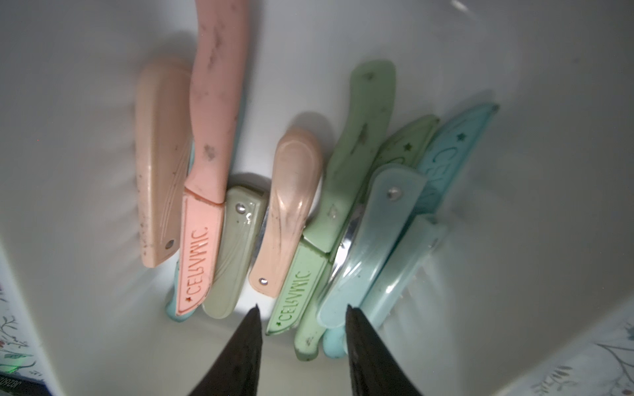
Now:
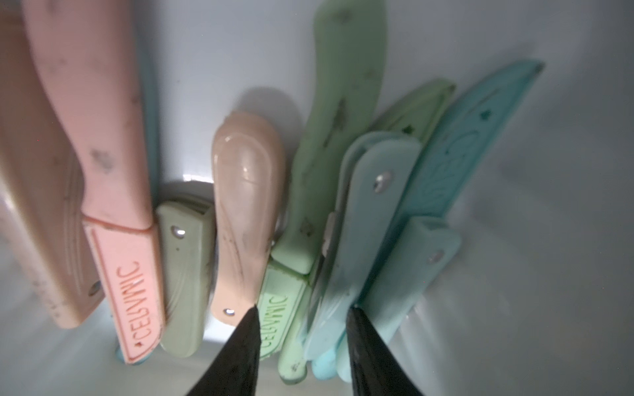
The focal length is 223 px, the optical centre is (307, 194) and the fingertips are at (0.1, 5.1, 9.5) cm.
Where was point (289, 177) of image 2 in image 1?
[324, 173]
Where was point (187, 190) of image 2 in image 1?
[246, 180]
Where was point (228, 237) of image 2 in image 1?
[275, 214]
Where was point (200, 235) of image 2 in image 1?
[257, 212]
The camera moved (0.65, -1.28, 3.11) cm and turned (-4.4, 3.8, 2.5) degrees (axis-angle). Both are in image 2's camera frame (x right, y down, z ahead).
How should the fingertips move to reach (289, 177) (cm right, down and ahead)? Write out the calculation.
In image 1: (324, 173)
Lens distortion: small
With the camera's turn undone = (324, 173) rotated by (4.4, -3.8, -2.5) degrees = (308, 155)
Shift in y = 155 − 177 = -22 px
Pixels from centre = 155 − 194 = -39 px
Depth = (focal length × move down − pixels from centre × move ahead) ÷ shift = (223 × (-1.28) − (-39) × 3.11) ÷ (-22) = (-285.44 − (-121.29)) ÷ (-22) = -164.15 ÷ (-22) = 7.5 cm
Right of the camera = (x − centre x) × depth ÷ focal length = (289 − 307) × 7.5 ÷ 223 = -0.6 cm
Down from the camera = (y − centre y) × depth ÷ focal length = (177 − 194) × 7.5 ÷ 223 = -0.6 cm
From the fingertips = (right, down, depth) − fingertips = (-0.6, -0.6, 7.5) − (0.1, 5.1, 9.5) = (-0.7, -5.7, -2.0) cm
Is that point where the fingertips would close? no
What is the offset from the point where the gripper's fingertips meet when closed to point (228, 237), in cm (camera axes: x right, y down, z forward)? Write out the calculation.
In image 1: (275, 214)
Lens distortion: small
With the camera's turn undone = (275, 214) rotated by (4.4, -3.8, -2.5) degrees = (260, 199)
Shift in y = 199 − 237 = -38 px
Pixels from centre = 199 − 194 = 5 px
Depth = (focal length × move down − pixels from centre × move ahead) ÷ shift = (223 × (-1.28) − 5 × 3.11) ÷ (-38) = (-285.44 − 15.55) ÷ (-38) = -300.99 ÷ (-38) = 7.9 cm
Right of the camera = (x − centre x) × depth ÷ focal length = (228 − 307) × 7.9 ÷ 223 = -2.8 cm
Down from the camera = (y − centre y) × depth ÷ focal length = (237 − 194) × 7.9 ÷ 223 = 1.5 cm
From the fingertips = (right, down, depth) − fingertips = (-2.8, 1.5, 7.9) − (0.1, 5.1, 9.5) = (-2.9, -3.6, -1.6) cm
Is that point where the fingertips would close? no
